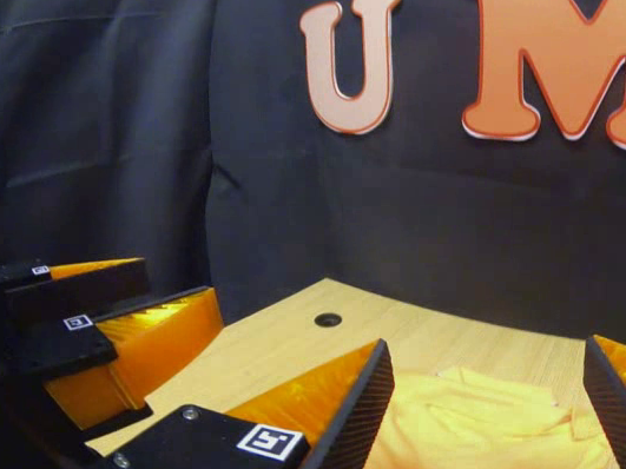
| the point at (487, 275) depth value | 57.3 cm. |
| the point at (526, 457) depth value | 30.2 cm. |
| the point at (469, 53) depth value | 42.9 cm. |
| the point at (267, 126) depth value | 79.7 cm. |
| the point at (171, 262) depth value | 98.7 cm. |
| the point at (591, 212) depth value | 39.3 cm. |
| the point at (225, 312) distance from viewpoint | 111.4 cm. |
